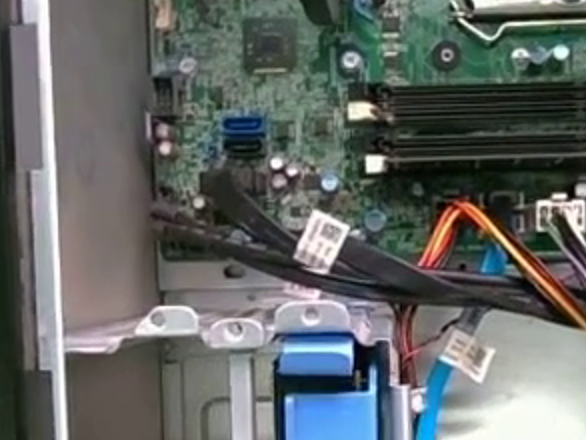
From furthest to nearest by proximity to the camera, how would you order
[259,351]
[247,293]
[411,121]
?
[247,293]
[411,121]
[259,351]

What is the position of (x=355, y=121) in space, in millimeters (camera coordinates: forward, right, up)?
(310, 24, 38)

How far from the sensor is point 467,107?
0.312m

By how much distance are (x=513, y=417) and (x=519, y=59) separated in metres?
0.149

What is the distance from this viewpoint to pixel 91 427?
254 millimetres

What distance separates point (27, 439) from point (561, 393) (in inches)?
9.06

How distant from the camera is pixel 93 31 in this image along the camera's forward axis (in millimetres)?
271

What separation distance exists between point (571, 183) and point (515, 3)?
0.075 meters

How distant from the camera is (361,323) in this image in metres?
0.194

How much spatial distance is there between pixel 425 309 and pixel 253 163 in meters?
0.095

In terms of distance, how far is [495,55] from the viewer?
31.9cm

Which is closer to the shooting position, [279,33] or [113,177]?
[113,177]

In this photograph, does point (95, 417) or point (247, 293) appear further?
point (247, 293)

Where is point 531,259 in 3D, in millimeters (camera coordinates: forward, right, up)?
(264, 81, -13)

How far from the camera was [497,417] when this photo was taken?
328 millimetres

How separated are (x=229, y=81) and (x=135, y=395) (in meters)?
0.130

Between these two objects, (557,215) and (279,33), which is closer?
(557,215)

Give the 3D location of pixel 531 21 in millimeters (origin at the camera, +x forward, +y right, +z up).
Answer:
(317, 95, 79)

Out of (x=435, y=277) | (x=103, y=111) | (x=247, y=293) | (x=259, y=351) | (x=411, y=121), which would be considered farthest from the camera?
(x=247, y=293)

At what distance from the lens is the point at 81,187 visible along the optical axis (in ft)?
0.818

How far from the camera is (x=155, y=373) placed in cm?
33.4

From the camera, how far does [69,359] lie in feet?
0.803

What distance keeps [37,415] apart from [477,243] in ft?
0.617
